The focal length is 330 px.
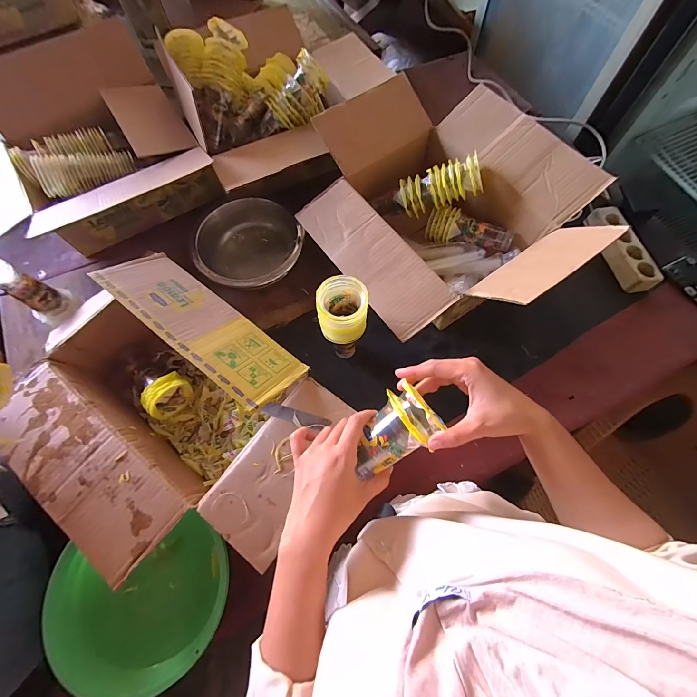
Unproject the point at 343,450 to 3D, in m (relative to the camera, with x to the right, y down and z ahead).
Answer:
(-0.005, 0.097, 0.307)

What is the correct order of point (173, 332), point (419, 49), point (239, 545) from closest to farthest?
point (239, 545) → point (173, 332) → point (419, 49)

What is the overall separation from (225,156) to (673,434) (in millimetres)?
1303

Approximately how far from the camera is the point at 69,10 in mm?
720

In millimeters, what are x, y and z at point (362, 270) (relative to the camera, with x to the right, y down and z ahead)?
(25, -138, 578)

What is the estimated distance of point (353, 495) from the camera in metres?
0.31

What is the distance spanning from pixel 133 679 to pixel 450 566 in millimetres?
431

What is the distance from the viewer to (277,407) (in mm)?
472

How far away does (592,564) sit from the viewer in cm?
22.7

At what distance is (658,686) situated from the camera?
15.3 centimetres

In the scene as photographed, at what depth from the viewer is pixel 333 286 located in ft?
1.60

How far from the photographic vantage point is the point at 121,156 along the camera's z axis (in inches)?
26.87

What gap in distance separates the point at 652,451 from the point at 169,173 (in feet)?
4.54

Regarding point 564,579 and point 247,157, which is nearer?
point 564,579

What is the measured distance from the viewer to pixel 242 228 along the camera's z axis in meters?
0.70

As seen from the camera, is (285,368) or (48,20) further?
(48,20)

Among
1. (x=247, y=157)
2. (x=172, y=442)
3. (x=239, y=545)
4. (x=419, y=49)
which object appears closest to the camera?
(x=239, y=545)

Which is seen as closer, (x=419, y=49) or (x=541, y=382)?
(x=541, y=382)

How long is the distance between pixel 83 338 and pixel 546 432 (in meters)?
0.66

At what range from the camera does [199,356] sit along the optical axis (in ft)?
1.44

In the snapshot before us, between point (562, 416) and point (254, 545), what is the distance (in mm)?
542

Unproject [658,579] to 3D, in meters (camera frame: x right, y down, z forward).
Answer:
(0.193, 0.144, 0.203)

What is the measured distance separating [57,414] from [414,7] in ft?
5.57
